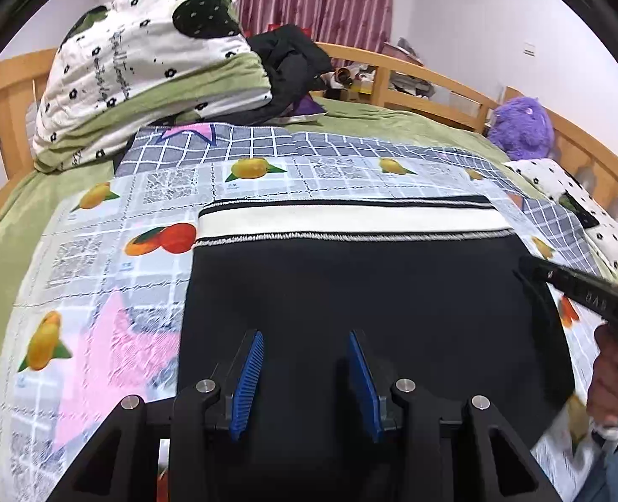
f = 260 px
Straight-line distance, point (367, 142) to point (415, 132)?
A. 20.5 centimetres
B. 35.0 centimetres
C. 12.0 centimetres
B.

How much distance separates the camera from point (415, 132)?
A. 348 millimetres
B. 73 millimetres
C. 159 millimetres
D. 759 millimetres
D.

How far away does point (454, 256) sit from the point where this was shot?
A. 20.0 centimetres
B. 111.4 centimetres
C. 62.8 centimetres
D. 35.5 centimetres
A.

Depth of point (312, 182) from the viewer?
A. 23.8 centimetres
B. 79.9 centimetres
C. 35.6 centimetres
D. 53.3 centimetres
C.

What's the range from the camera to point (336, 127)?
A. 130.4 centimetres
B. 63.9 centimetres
B.

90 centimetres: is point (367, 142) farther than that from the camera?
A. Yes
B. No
B.

